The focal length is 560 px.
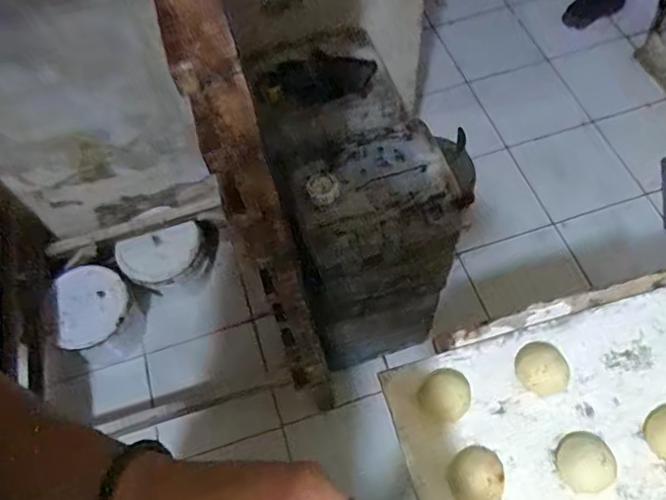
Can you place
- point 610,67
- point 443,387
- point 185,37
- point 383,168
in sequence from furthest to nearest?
point 610,67 → point 383,168 → point 443,387 → point 185,37

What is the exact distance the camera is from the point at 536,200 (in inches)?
69.28

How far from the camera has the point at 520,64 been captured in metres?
2.05

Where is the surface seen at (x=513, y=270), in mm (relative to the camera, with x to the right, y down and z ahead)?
(523, 60, 1617)

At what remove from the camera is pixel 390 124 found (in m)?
1.11

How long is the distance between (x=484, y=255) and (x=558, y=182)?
39.8 centimetres

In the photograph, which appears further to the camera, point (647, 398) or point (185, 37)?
point (647, 398)

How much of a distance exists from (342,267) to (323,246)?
0.07 metres

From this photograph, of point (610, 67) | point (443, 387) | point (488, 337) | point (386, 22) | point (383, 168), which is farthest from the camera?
point (610, 67)

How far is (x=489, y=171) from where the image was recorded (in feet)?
5.95

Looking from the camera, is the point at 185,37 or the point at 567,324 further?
the point at 567,324

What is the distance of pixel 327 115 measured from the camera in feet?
3.55

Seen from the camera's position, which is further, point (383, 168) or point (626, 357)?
point (383, 168)

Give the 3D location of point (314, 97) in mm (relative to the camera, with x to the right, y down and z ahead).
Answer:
(-35, -298, 1094)

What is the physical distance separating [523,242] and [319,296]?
0.89 m

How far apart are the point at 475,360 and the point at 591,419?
133mm

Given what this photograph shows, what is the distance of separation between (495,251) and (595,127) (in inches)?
24.19

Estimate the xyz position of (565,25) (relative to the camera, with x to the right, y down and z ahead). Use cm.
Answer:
(90.1, -87.2, 217.0)

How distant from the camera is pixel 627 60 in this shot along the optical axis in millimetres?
2058

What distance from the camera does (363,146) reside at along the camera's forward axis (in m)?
1.06

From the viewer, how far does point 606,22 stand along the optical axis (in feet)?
7.19

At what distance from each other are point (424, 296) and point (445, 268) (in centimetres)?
8.6

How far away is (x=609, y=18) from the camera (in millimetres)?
2189
